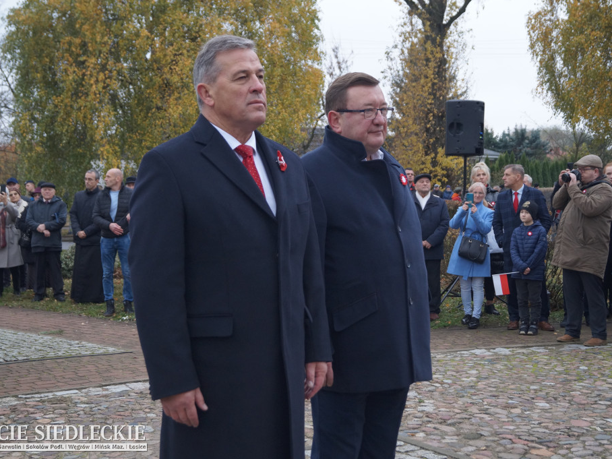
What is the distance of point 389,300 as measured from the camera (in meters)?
3.25

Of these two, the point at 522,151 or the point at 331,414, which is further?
the point at 522,151

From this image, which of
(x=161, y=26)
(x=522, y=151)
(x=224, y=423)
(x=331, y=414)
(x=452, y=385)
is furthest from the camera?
(x=522, y=151)

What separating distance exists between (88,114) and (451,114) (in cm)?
1061

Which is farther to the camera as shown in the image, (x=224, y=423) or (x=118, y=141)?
(x=118, y=141)

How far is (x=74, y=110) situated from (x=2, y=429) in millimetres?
15039

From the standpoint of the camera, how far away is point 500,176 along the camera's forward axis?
32.6 m

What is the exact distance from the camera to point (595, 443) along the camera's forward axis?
4.82 m

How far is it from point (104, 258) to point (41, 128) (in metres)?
9.15

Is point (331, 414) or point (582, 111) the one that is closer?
point (331, 414)

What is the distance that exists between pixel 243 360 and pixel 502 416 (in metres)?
3.64

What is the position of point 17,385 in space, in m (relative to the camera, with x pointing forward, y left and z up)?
(6.56, 2.70, -1.46)

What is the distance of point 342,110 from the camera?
3.44 metres

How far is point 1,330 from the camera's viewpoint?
32.9ft

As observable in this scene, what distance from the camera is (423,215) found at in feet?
35.9

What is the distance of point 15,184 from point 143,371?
34.0 ft

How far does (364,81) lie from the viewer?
3401mm

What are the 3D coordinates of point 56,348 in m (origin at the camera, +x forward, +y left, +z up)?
(8.45, 3.01, -1.44)

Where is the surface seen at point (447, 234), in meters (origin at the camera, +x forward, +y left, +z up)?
(13.45, -2.73, -0.10)

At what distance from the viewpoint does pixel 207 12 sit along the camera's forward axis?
1997cm

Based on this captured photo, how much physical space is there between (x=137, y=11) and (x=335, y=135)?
56.3 feet

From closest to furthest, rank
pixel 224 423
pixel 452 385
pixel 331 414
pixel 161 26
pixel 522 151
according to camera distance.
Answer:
pixel 224 423 → pixel 331 414 → pixel 452 385 → pixel 161 26 → pixel 522 151

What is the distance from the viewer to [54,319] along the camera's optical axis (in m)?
11.2
